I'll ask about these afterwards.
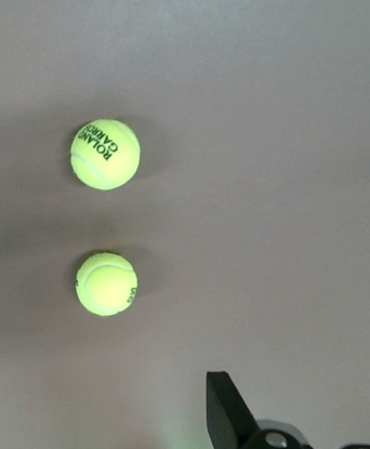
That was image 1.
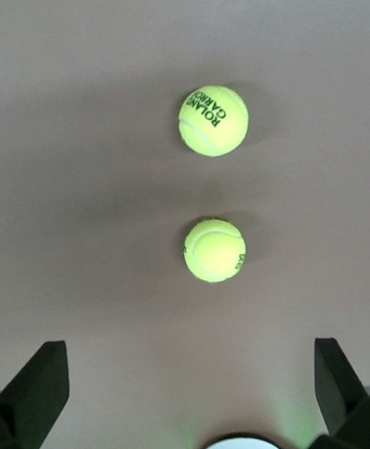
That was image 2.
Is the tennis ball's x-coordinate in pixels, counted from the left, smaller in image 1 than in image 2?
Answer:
yes
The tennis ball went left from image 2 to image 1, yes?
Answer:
yes
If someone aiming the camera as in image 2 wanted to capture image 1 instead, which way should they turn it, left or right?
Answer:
right
